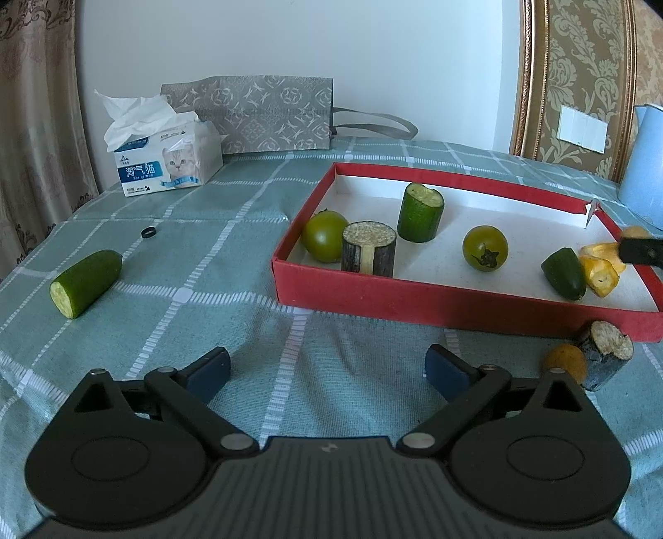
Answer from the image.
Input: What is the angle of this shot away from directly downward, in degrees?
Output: 53°
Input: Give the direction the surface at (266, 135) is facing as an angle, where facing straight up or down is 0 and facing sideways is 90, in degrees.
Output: 58°
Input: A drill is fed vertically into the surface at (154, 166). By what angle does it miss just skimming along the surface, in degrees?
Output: 1°
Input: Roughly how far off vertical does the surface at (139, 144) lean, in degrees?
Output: 32°
